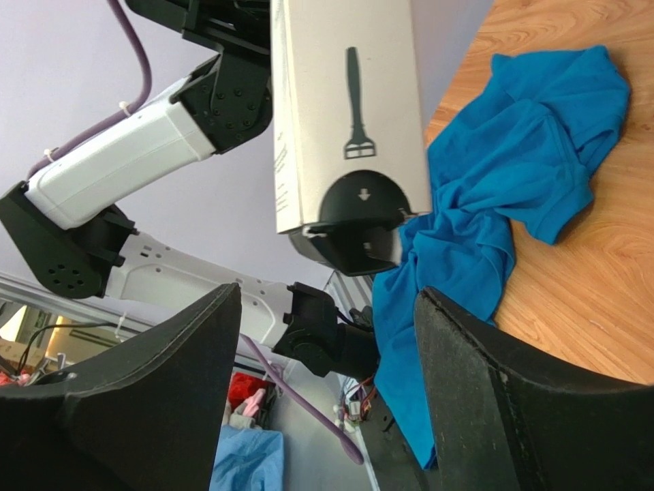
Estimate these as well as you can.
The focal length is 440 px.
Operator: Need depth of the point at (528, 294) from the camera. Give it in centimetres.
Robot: That's 39.2 centimetres.
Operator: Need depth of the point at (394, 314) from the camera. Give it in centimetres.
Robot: That's 51.9 centimetres.
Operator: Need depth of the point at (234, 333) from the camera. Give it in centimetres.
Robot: That's 14.4 centimetres.
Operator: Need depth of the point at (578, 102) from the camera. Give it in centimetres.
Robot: That's 40.8 centimetres.
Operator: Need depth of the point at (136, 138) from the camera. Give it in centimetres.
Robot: That's 35.2 centimetres.
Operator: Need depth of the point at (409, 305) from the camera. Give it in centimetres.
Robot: That's 50.2 centimetres.
